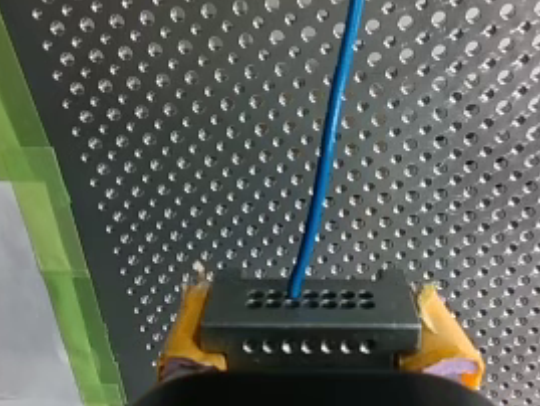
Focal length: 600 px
Compute the depth of the spot at pixel (71, 133) in camera coordinates. Reply in plain English.
Answer: The spot at pixel (71, 133) appears at a camera distance of 437 mm.
Not the pixel distance, the real one: how far is the spot at pixel (438, 193) from the spot at pixel (456, 15)? Reply in plain English.
Answer: The vector from the spot at pixel (438, 193) to the spot at pixel (456, 15) has a length of 122 mm.
From where this photo was taken, how far away is the spot at pixel (438, 193)? Reply in plain English.
Answer: Looking through the camera, the spot at pixel (438, 193) is about 423 mm away.
what is distance of the spot at pixel (75, 133) to the camera
Reply in plain English.
Answer: The spot at pixel (75, 133) lies at roughly 436 mm from the camera.
How far back from the lens is the spot at pixel (247, 95)? Reply in plain English.
Answer: In camera coordinates, the spot at pixel (247, 95) has a depth of 405 mm.
Which sits in front relative to the camera, the spot at pixel (494, 286) or the spot at pixel (31, 400)? Reply in plain English.
Answer: Checking the spot at pixel (494, 286) against the spot at pixel (31, 400), the one with less depth is the spot at pixel (494, 286).
